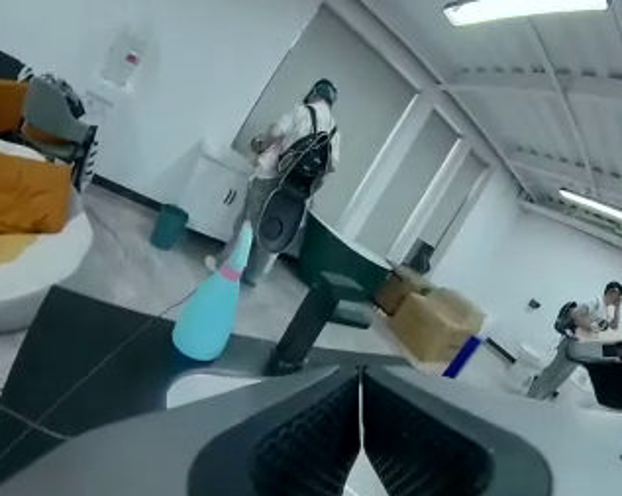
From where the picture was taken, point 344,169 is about 3.523m away.
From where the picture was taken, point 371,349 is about 2.605m away.
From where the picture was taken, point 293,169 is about 2.162m away.
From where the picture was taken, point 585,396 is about 2.910m away.
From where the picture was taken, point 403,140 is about 3.474m away.
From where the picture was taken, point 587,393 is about 2.891m away.
